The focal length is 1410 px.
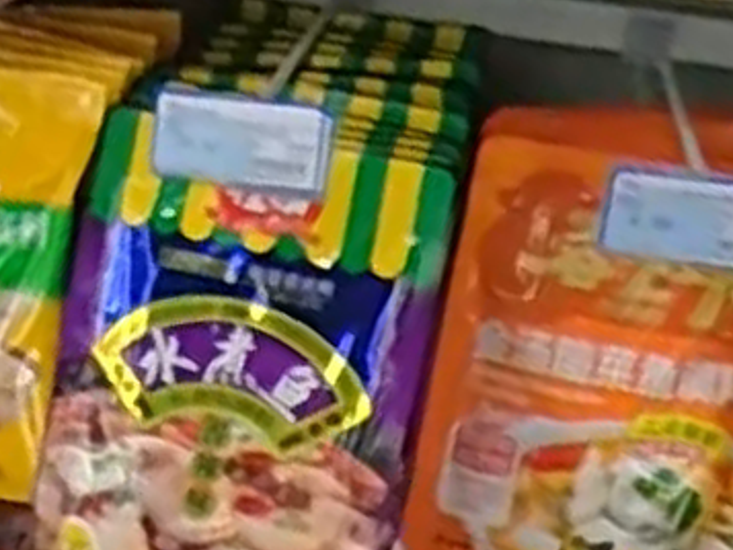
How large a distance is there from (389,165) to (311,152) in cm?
10.1

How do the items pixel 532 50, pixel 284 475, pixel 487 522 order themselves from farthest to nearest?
pixel 532 50
pixel 487 522
pixel 284 475

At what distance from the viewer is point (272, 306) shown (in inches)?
28.44

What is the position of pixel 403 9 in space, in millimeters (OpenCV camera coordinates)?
(24, -180, 961)

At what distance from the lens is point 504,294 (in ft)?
2.564

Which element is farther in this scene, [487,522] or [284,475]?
[487,522]

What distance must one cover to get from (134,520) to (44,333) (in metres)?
0.119

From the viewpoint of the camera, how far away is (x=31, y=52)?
81.5 centimetres

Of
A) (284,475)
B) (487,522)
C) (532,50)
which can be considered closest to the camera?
(284,475)

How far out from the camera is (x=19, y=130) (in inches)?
30.20

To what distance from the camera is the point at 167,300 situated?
2.411 ft

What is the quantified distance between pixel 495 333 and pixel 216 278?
0.160 m

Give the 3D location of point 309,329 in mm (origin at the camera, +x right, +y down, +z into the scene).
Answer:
(-29, 28, 722)

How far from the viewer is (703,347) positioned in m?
0.781

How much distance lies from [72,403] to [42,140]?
5.85 inches

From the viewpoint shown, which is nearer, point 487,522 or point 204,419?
point 204,419

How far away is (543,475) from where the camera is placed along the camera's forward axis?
0.791m

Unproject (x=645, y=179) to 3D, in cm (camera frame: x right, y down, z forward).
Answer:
(11.7, -4.1, 62.2)

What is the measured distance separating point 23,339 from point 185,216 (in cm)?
11.9

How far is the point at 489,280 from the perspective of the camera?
780mm

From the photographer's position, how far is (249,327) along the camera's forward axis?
0.722 m

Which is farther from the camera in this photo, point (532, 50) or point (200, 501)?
point (532, 50)

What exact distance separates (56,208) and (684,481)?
370mm
